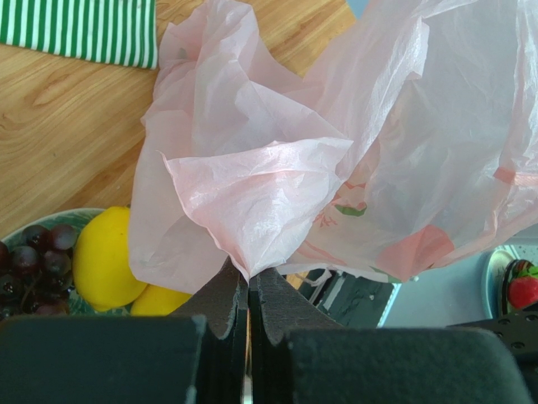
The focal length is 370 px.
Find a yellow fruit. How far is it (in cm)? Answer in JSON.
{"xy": [108, 287], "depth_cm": 29.1}
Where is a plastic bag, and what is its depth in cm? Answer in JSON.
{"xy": [267, 194], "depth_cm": 11.9}
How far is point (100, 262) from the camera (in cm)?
28.6
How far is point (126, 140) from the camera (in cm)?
38.2
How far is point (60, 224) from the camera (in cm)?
27.9
